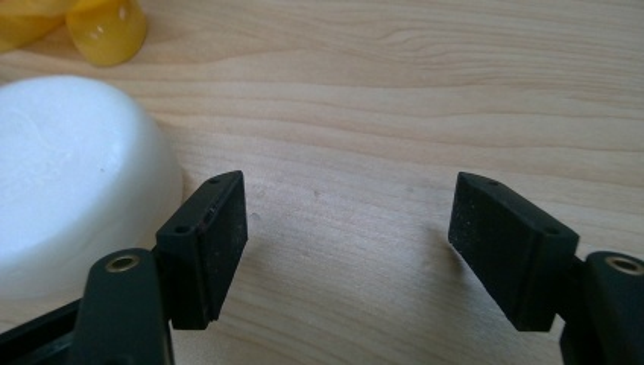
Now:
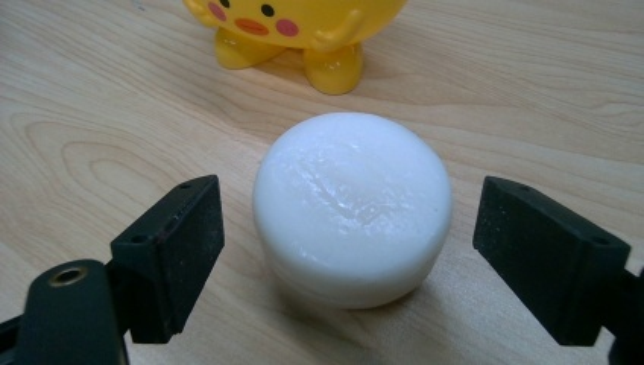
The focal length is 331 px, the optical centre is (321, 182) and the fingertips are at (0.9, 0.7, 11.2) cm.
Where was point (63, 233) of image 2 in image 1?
out of view
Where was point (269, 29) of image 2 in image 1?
out of view
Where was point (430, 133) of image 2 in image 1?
[208, 90]
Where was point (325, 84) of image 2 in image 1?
[94, 55]
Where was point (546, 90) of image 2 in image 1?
[337, 27]
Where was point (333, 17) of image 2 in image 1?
out of view
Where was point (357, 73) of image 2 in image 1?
[135, 39]
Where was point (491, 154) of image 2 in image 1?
[270, 102]
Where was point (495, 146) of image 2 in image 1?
[275, 93]
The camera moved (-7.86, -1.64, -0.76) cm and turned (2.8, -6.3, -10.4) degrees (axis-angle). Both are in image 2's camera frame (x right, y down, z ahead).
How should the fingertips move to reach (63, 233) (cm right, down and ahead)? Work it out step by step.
In image 1: out of view, so can't triangulate
Depth by eye: about 13.9 cm
Right of the camera: about -11.0 cm
Down from the camera: about 2.2 cm
Offset = (right, down, depth) - fingertips = (-11.0, 2.2, 13.9) - (0.9, 0.7, 11.2) = (-11.9, 1.5, 2.7) cm
Is that point where the fingertips would close? no
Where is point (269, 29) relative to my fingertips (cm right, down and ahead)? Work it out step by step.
In image 1: out of view, so can't triangulate
Depth by eye: about 14.5 cm
Right of the camera = (x - centre x) * depth / focal length = (269 - 321) * 14.5 / 331 = -2.3 cm
Down from the camera = (y - centre y) * depth / focal length = (29 - 182) * 14.5 / 331 = -6.7 cm
Offset = (right, down, depth) - fingertips = (-2.3, -6.7, 14.5) - (0.9, 0.7, 11.2) = (-3.2, -7.4, 3.3) cm
Is that point where the fingertips would close? no
